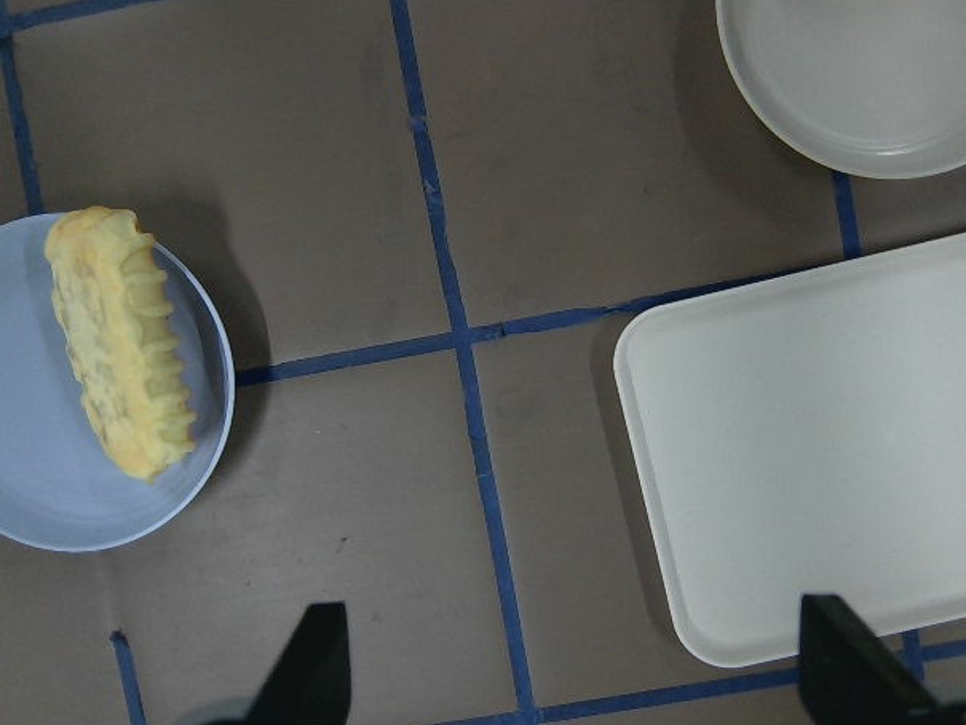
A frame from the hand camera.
distance camera to the plate at <66, 497>:
46 cm
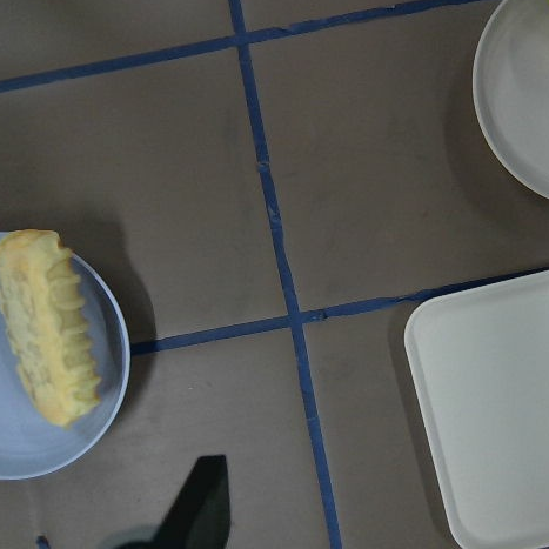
distance camera to the plate at <14, 443>:
46 cm
